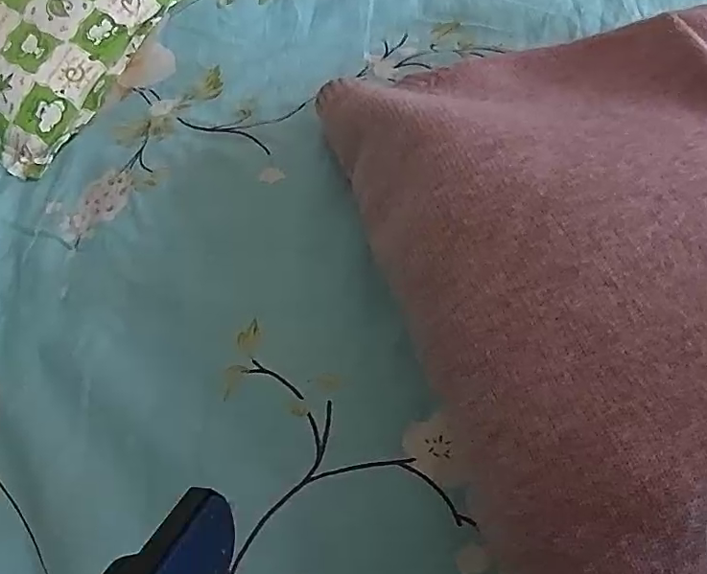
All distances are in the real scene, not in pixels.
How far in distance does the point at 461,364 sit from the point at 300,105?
9.00 inches

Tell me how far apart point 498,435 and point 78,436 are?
0.17 metres

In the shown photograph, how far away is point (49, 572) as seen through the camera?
0.18 metres

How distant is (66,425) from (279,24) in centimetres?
30.0

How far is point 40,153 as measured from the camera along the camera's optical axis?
38.2cm

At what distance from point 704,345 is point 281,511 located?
0.460ft

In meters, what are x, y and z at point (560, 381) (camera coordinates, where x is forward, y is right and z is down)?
(0.139, 0.051, 0.023)

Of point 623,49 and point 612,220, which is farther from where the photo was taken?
point 623,49

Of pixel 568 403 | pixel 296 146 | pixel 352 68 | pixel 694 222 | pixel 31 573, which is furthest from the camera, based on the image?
pixel 352 68

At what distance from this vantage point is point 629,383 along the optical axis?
13.1 centimetres

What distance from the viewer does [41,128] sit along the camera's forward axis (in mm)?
384

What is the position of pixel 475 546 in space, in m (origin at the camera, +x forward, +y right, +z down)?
(0.168, 0.036, 0.081)

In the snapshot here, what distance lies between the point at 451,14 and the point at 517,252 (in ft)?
0.86

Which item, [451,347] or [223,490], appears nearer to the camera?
[451,347]

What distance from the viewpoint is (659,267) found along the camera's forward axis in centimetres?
14.9

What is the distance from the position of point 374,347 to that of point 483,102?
111mm

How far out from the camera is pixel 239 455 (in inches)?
7.98

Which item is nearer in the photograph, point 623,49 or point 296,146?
point 623,49

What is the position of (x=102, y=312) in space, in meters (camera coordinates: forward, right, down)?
(0.269, -0.122, 0.011)

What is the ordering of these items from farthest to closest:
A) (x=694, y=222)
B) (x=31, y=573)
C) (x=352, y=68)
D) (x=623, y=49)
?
(x=352, y=68), (x=623, y=49), (x=31, y=573), (x=694, y=222)

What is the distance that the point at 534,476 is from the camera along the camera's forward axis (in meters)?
0.13

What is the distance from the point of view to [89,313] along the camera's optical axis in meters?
0.27

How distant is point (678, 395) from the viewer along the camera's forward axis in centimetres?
12.5
